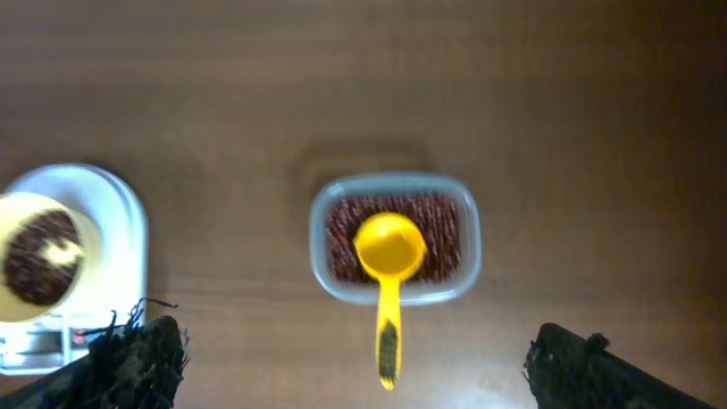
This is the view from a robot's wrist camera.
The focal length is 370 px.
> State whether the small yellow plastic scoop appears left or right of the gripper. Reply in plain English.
Should be right.
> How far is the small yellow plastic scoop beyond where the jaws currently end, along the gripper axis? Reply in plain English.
Something like 24.7 cm.
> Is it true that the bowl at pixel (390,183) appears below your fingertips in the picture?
No.
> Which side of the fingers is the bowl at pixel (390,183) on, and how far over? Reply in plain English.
2.7 cm to the right, more or less.
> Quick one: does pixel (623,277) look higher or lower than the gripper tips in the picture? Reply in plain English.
Pixel (623,277) is higher in the picture.
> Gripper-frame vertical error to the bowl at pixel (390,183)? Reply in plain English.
You'd move 6.1 cm down.
